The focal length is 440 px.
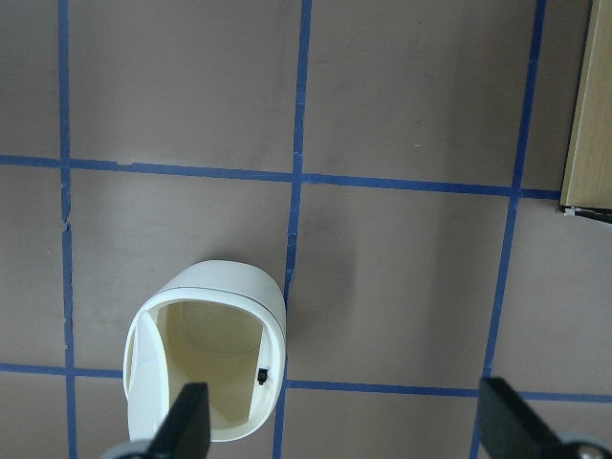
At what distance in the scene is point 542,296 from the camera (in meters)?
0.496

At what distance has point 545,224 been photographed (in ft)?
1.575

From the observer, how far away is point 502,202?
18.72 inches

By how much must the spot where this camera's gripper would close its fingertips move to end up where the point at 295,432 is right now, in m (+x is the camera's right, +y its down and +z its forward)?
(-0.031, 0.183, 0.362)

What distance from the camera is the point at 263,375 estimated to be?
1.188ft

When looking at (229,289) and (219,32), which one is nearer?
(229,289)

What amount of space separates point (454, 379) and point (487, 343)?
5.6 centimetres

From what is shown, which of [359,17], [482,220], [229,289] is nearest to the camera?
[229,289]

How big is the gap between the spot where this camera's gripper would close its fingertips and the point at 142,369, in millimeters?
252

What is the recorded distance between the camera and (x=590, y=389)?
0.517 m

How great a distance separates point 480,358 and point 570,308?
0.378 feet

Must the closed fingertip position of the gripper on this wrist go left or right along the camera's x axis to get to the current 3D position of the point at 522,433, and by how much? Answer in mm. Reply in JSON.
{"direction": "right", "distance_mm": 44}

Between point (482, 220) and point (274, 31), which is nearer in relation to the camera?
point (274, 31)

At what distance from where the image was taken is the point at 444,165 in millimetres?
467

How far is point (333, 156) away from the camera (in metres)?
0.464

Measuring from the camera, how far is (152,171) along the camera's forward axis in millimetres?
464

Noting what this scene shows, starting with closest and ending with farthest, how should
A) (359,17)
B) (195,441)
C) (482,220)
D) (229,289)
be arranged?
(195,441) < (229,289) < (359,17) < (482,220)

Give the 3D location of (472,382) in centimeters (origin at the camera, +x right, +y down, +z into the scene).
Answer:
(18.7, 18.2, 51.4)

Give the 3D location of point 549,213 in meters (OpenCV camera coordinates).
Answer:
(0.258, -0.014, 0.478)

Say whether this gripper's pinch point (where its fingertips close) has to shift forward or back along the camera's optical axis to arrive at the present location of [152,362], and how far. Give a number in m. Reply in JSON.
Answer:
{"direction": "forward", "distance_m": 0.196}

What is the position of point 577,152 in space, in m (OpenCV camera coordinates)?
(0.273, -0.076, 0.453)

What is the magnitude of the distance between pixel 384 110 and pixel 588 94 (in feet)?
0.671

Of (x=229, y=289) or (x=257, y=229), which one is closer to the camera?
(x=229, y=289)

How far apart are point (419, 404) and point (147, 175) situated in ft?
1.316

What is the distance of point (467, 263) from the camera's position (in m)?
0.487

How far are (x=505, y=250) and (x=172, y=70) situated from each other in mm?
400

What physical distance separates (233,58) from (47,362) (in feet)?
1.307
